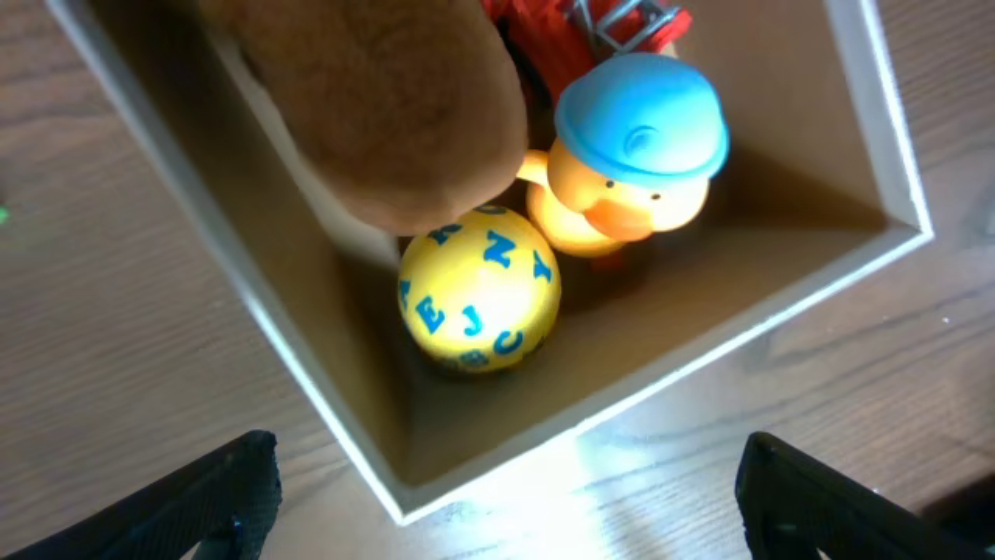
Operator: In the gripper's own coordinates, how far up or down is the brown plush at <384, 72> from its approach axis?
Options: 6.4 cm down | 6.4 cm up
Robot: 6.4 cm up
Operator: the duck toy at <633, 161> relative to the jaws, all three axes please
Options: 3.8 cm left, then 4.0 cm up, then 7.2 cm forward | 3.8 cm right, then 4.0 cm down, then 7.2 cm forward | 3.8 cm left, then 4.0 cm down, then 7.2 cm forward | 3.8 cm right, then 4.0 cm up, then 7.2 cm forward
Robot: 3.8 cm right, then 4.0 cm up, then 7.2 cm forward
Operator: From this vantage point, how far off is the ball at <478, 280>?
Options: 17.6 cm | 28.5 cm
Robot: 17.6 cm
Operator: how far do the fingers have to go forward to get to the brown plush at <384, 72>
Options: 10.1 cm | 6.6 cm
Robot: 6.6 cm
Operator: How far across, left or right, is the ball at <478, 280> from the jaws in centimetres?
Robot: 0.7 cm left
